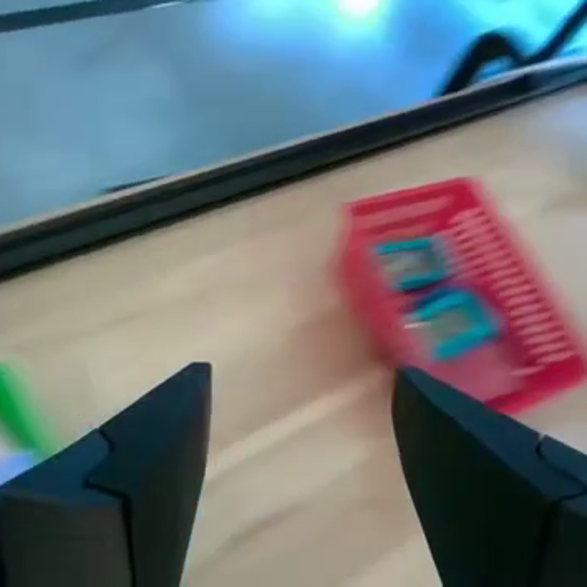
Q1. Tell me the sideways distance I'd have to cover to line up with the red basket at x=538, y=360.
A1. About 175 mm to the right.

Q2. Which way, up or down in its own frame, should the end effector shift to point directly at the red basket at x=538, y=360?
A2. It's down in the gripper's frame.

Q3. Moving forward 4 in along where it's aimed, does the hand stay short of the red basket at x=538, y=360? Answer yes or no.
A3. yes

